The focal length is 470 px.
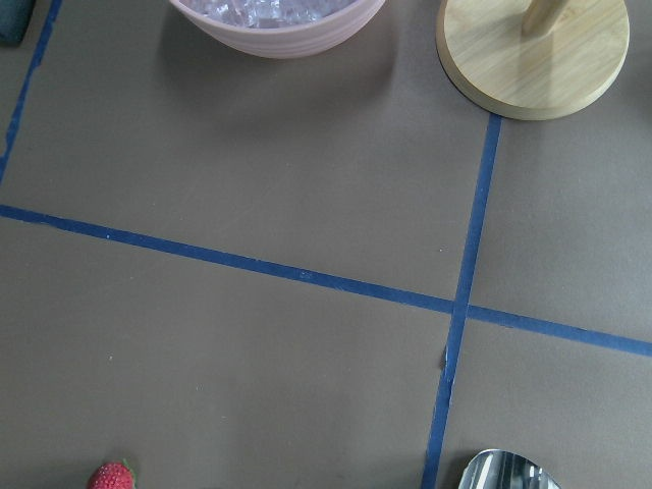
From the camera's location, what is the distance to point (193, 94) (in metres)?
0.398

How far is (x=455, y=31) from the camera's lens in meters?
0.375

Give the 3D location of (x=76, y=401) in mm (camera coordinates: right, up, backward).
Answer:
(-194, -123, -365)

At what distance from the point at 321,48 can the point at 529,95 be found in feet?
0.537

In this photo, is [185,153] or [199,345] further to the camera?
[185,153]

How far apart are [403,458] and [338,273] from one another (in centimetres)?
14.3

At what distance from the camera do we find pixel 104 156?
39.5cm

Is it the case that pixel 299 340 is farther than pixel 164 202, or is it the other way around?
pixel 164 202

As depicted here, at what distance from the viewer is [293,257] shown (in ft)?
1.213

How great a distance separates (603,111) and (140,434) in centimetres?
43.7

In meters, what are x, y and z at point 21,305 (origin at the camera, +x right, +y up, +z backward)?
(-0.247, -0.050, -0.380)

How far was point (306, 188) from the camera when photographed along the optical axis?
378mm

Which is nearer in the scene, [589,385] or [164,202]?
[589,385]

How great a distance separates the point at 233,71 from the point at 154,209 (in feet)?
0.438

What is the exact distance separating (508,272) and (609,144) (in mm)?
129

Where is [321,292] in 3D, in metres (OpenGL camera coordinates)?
(-0.005, -0.039, -0.364)

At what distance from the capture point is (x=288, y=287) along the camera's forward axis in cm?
36.6

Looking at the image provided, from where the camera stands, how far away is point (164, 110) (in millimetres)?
398

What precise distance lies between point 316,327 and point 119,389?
16.0 centimetres

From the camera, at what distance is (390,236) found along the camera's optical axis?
367 millimetres

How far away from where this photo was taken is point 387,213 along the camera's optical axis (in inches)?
14.55
